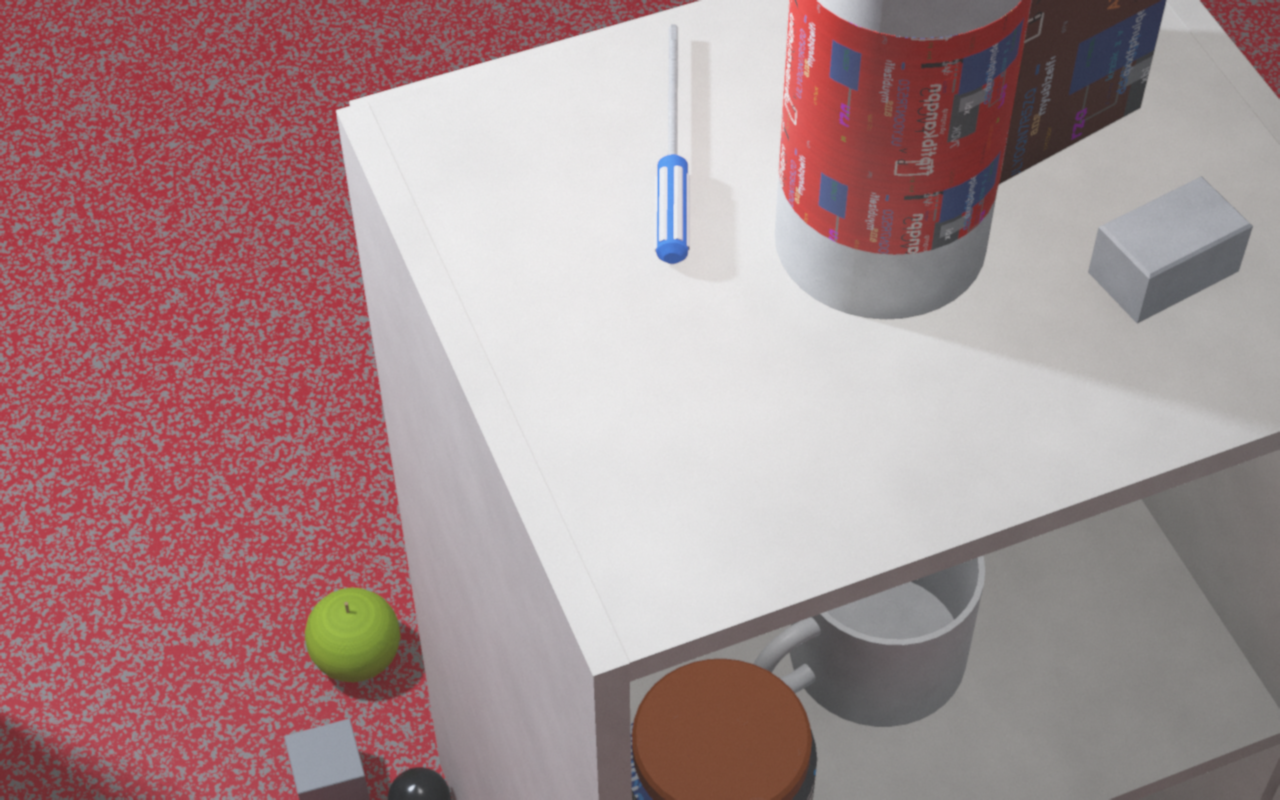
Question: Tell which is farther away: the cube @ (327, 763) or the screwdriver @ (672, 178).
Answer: the cube

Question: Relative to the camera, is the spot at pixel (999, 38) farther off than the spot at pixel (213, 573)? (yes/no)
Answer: no

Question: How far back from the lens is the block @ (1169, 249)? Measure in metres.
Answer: 0.89 m

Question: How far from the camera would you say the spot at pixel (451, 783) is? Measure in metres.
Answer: 1.43 m

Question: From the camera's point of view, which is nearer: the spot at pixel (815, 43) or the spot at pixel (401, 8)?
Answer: the spot at pixel (815, 43)

